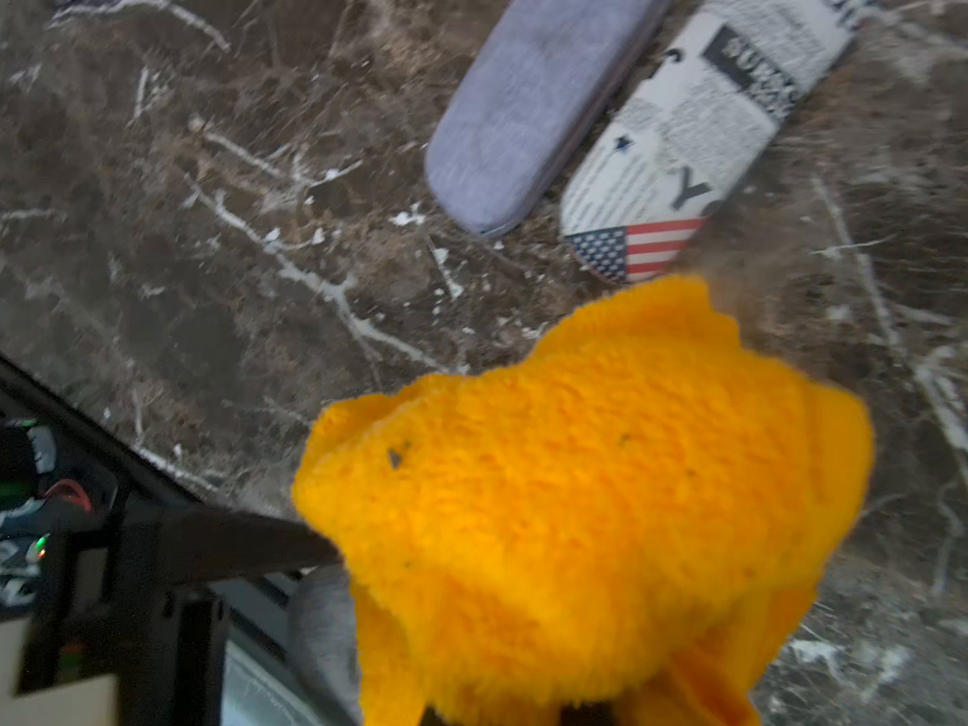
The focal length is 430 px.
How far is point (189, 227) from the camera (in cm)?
32.1
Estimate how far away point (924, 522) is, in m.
0.183
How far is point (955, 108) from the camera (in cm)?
18.7
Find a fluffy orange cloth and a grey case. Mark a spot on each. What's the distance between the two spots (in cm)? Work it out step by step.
Fluffy orange cloth: pixel (585, 516), depth: about 6.3 cm
Grey case: pixel (560, 51), depth: about 20.5 cm
Difference across the image: about 16.5 cm
Depth difference = 20.5 - 6.3 = 14.2 cm
Straight-line distance = sqrt(difference across the image^2 + depth difference^2) = sqrt(16.5^2 + 14.2^2) = 21.8 cm
